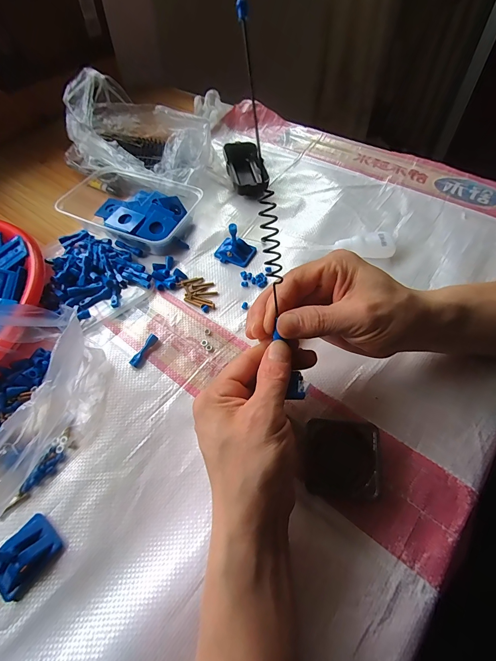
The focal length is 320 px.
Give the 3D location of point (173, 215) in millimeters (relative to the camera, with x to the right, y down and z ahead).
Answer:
(-94, -145, 402)

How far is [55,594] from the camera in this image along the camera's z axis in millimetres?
226

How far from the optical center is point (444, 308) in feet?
0.776

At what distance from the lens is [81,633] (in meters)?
0.212

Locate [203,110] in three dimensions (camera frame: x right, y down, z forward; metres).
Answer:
(-0.082, -0.401, 0.580)

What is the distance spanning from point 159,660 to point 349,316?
0.815 feet

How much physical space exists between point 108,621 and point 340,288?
276mm

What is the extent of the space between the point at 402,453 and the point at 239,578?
0.522 feet

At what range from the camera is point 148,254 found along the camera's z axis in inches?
15.99

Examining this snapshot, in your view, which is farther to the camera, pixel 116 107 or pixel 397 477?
pixel 116 107

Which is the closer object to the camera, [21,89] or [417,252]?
[417,252]

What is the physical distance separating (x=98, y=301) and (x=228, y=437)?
0.843 feet

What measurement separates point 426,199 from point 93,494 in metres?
0.510

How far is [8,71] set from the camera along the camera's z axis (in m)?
0.565

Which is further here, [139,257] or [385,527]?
[139,257]

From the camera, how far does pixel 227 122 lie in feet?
1.834

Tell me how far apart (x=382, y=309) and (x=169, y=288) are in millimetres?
242

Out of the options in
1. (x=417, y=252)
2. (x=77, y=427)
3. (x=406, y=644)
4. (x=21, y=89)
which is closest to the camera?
(x=406, y=644)

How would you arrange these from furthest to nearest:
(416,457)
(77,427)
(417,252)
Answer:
(417,252)
(77,427)
(416,457)

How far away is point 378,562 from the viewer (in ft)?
0.721

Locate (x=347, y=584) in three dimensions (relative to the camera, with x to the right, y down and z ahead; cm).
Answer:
(6.7, 17.2, 21.5)

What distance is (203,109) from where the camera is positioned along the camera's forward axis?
0.582m

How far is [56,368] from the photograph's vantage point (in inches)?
10.25
